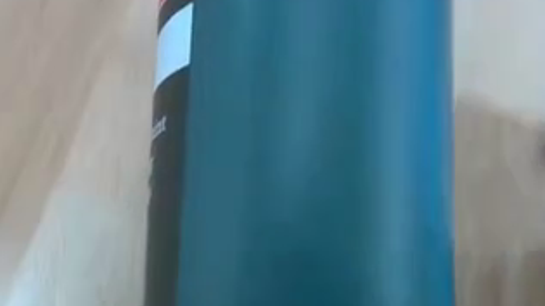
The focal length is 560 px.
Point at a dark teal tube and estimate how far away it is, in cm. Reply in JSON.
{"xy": [310, 213], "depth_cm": 7.0}
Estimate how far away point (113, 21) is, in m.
0.139
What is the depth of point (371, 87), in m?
0.072
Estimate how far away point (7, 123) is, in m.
0.130
